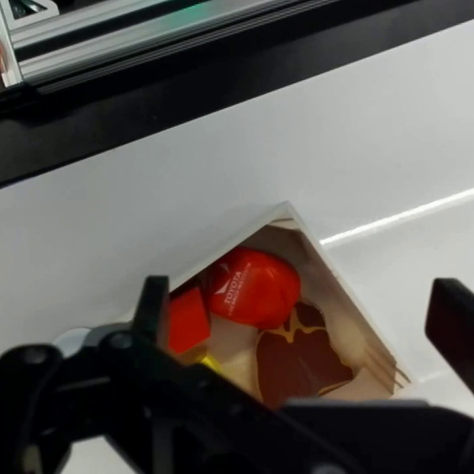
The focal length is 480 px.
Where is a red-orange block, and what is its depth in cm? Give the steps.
Location: (188, 320)
Endpoints: (189, 286), (189, 349)
Size in the image = 349 − 286 = 63 px
True size ≈ 3.9 cm
Distance from the camera = focal length × true size / size in the image = 480 × 3.9 / 63 = 29.7 cm
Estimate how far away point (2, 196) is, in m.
0.345
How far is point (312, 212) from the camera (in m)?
0.338
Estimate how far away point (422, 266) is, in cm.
33.7
